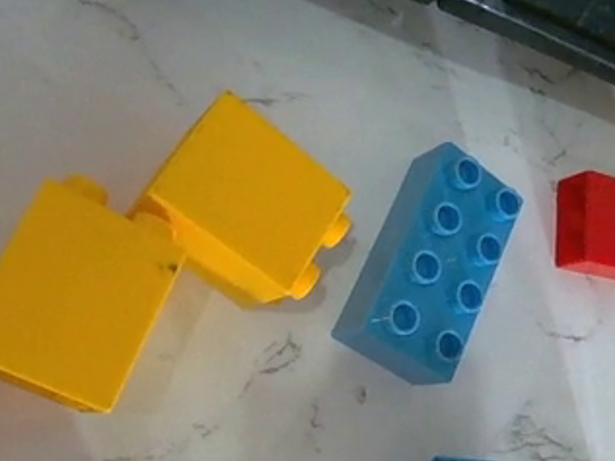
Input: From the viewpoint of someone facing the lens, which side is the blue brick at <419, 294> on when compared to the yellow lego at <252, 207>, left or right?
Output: left
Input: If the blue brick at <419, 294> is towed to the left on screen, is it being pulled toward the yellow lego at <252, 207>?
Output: yes
